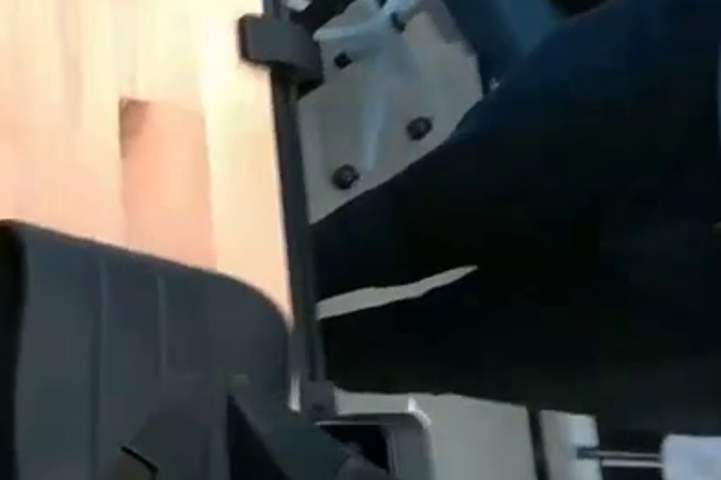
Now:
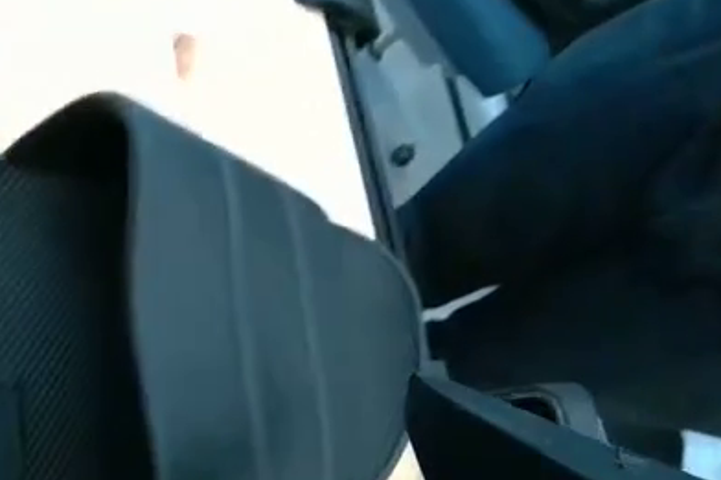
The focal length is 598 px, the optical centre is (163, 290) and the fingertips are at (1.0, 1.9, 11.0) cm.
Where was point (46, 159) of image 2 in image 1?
out of view
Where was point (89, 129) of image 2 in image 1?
out of view
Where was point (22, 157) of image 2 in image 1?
out of view
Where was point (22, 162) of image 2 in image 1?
out of view
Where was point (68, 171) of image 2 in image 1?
[0, 261]
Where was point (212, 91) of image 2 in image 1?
[151, 151]
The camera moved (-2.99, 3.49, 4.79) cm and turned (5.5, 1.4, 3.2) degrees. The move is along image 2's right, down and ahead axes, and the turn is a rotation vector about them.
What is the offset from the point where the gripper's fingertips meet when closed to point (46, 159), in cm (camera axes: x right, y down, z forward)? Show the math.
Match in image 1: out of view, so can't triangulate
Depth by eye ~ 13.0 cm
Right of the camera = (x - centre x) * depth / focal length = (46 - 163) * 13.0 / 598 = -2.5 cm
Down from the camera = (y - centre y) * depth / focal length = (159 - 290) * 13.0 / 598 = -2.8 cm
From the fingertips = (right, down, depth) - fingertips = (-2.5, -2.8, 13.0) - (1.0, 1.9, 11.0) = (-3.5, -4.7, 2.0) cm
Would the fingertips close on that exact spot? no
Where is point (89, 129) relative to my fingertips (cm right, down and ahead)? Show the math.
Match in image 1: out of view, so can't triangulate
Depth by eye ~ 12.5 cm
Right of the camera = (x - centre x) * depth / focal length = (89 - 163) * 12.5 / 598 = -1.5 cm
Down from the camera = (y - centre y) * depth / focal length = (129 - 290) * 12.5 / 598 = -3.4 cm
From the fingertips = (right, down, depth) - fingertips = (-1.5, -3.4, 12.5) - (1.0, 1.9, 11.0) = (-2.5, -5.3, 1.5) cm
Would the fingertips close on that exact spot? no
